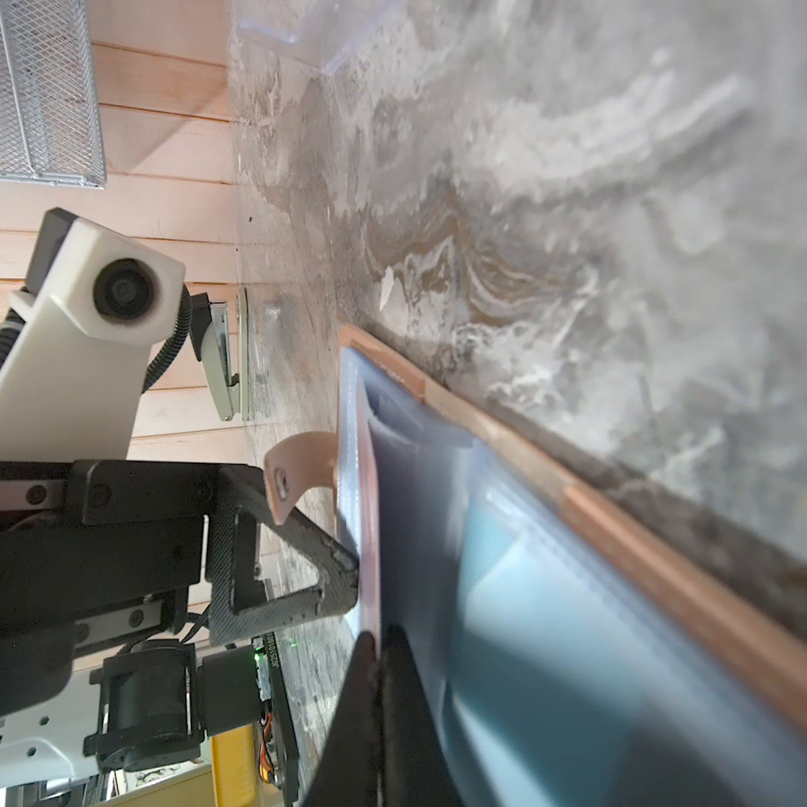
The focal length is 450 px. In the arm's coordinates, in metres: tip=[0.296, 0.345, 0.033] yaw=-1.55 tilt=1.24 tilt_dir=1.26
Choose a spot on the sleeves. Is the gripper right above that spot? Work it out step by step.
Sleeves: at (531, 629)
Going straight down, the gripper lands at: (372, 654)
Gap right in the picture ≈ 0.030 m
Gap up in the picture ≈ 0.021 m
Picture right, in the arm's axes = (cos(yaw), sin(yaw)) = (cos(-1.55), sin(-1.55)) = (0.021, -1.000)
Picture up, in the arm's axes = (-sin(yaw), cos(yaw)) = (1.000, 0.021)
Move = gap right × picture right + gap up × picture up = 0.030 × (0.021, -1.000) + 0.021 × (1.000, 0.021) = (0.022, -0.030) m
New position = tip + move = (0.296, 0.345) + (0.022, -0.030) = (0.318, 0.315) m
Distance to move = √(0.022² + (-0.030)²) = 0.037 m
Lined up (within 0.02 m)? 0.037 ≥ 0.02, so no
